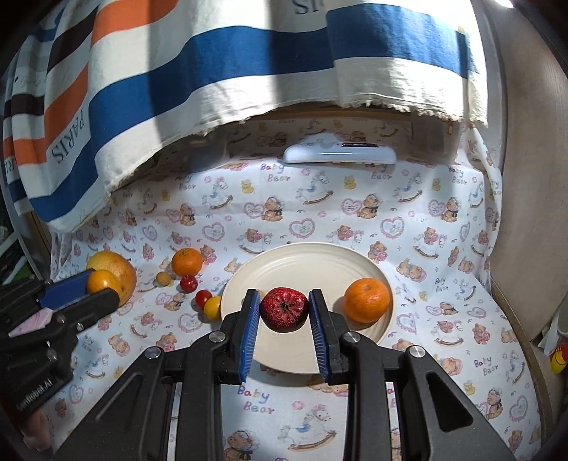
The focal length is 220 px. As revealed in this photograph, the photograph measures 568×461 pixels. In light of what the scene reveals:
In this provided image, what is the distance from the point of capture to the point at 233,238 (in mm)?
325

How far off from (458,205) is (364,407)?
1.055 ft

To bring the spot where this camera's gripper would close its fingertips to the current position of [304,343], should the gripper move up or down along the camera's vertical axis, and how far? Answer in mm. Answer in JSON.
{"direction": "down", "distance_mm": 71}

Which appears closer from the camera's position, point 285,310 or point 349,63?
point 285,310

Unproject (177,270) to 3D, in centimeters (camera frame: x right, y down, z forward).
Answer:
(-16.2, 4.7, 30.0)

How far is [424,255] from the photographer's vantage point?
0.894 feet

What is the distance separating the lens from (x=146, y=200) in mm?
302

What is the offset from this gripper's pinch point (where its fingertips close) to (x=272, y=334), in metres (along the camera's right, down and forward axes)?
(-0.014, 0.066, 0.089)

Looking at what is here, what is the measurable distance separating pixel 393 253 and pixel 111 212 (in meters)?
0.508

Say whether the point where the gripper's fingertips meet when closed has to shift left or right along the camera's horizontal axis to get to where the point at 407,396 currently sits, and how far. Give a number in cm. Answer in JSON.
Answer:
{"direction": "right", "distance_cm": 4.1}

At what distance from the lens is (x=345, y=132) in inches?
13.16

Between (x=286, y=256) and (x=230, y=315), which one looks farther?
(x=286, y=256)

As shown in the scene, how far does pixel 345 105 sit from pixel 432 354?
0.285 metres

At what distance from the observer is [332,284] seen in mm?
271

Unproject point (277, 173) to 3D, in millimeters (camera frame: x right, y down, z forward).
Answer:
(-8, -83, 268)

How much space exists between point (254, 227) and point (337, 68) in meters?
0.237

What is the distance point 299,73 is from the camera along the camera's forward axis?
0.230 meters

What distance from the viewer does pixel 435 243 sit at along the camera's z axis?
0.862 ft

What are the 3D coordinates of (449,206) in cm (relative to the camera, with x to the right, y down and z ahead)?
(24.3, -4.8, 24.8)

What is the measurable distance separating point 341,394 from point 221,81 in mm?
317

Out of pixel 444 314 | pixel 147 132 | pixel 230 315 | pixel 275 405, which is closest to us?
pixel 230 315

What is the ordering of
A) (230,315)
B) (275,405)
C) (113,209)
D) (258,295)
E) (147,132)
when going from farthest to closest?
(113,209)
(147,132)
(275,405)
(258,295)
(230,315)

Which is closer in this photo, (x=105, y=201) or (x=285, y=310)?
(x=285, y=310)

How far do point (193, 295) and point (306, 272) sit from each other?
0.163m

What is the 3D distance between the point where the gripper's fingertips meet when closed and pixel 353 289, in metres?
0.113

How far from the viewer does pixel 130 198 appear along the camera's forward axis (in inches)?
11.96

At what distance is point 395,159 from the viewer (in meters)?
0.224
